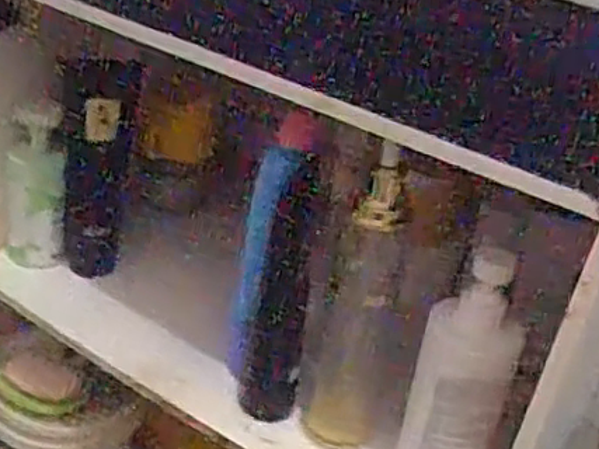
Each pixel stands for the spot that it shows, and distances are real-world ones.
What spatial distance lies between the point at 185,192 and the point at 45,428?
0.935 feet

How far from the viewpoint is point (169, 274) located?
0.87 m

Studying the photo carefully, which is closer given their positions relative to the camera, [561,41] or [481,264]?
[561,41]

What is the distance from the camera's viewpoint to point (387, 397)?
65.2 centimetres

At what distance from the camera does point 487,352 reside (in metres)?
0.58

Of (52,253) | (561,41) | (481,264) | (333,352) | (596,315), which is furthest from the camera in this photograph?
(596,315)

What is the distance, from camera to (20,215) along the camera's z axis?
2.612 feet

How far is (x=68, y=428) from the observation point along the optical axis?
0.85 metres

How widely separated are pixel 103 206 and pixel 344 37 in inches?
13.98

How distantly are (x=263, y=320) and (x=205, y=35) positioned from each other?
9.08 inches

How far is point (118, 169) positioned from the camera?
82.1cm

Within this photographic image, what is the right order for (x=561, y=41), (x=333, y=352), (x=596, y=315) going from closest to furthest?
(x=561, y=41) → (x=333, y=352) → (x=596, y=315)

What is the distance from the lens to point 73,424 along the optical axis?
2.794ft

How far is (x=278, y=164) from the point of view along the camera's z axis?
2.072ft

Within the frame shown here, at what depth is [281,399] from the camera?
2.259 ft

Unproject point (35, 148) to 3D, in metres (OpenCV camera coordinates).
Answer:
(-0.251, -0.073, 0.783)

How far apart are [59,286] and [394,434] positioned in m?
0.37

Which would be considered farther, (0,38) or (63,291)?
(63,291)

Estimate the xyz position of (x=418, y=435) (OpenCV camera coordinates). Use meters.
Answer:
(0.088, 0.156, 0.617)

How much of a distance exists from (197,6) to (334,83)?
11.6 centimetres

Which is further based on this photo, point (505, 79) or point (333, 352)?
point (333, 352)

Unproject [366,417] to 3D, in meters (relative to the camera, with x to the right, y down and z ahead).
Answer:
(0.053, 0.154, 0.666)

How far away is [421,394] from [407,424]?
0.04 meters
